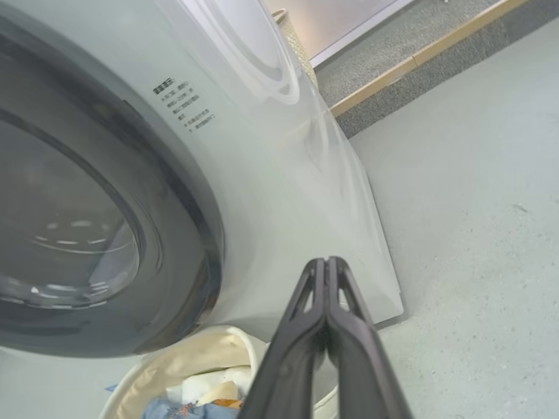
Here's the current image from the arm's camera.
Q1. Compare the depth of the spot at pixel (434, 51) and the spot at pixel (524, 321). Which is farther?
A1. The spot at pixel (434, 51)

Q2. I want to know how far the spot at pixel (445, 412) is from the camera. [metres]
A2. Around 0.407 meters

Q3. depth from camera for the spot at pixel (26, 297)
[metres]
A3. Around 0.504 meters

